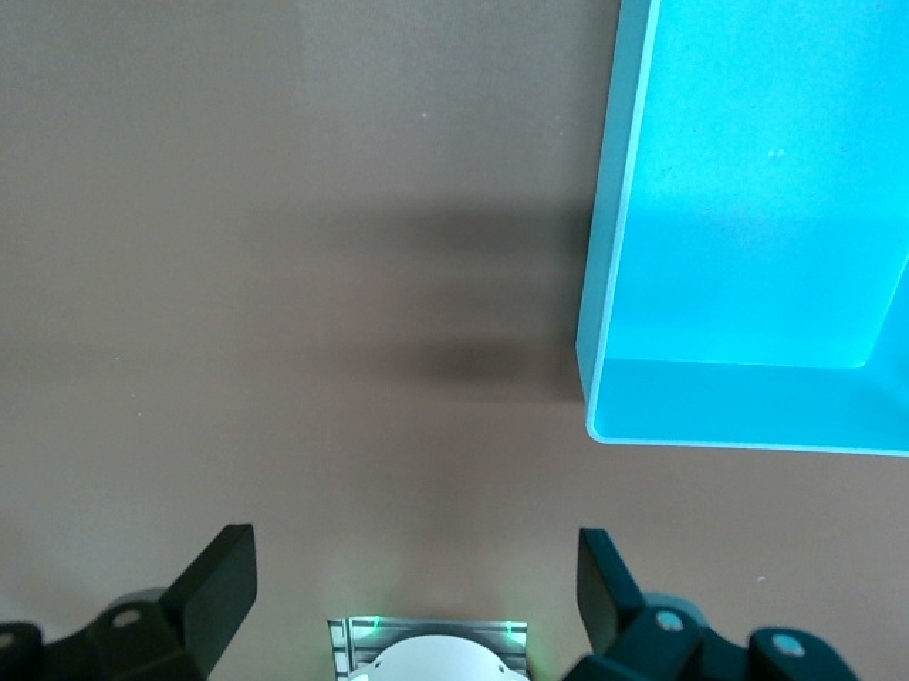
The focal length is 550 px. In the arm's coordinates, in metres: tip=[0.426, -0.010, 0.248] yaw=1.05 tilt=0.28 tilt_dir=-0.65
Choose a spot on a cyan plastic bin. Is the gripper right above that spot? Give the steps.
Cyan plastic bin: at (746, 304)
Where the gripper would land: (451, 292)
Gap right in the picture: about 0.212 m
Gap up in the picture: about -0.008 m
Picture right, in the arm's axes = (cos(yaw), sin(yaw)) = (cos(1.05), sin(1.05)) = (0.498, 0.867)
Picture up, in the arm's axes = (-sin(yaw), cos(yaw)) = (-0.867, 0.498)
Move = gap right * picture right + gap up * picture up = 0.212 * (0.498, 0.867) + (-0.008) * (-0.867, 0.498) = (0.113, 0.180) m
Target = tip + move = (0.426, -0.010) + (0.113, 0.180) = (0.539, 0.170) m
Length of the move = sqrt(0.113^2 + 0.180^2) = 0.213 m
Lined up (within 0.02 m)? 0.213 >= 0.02, so no
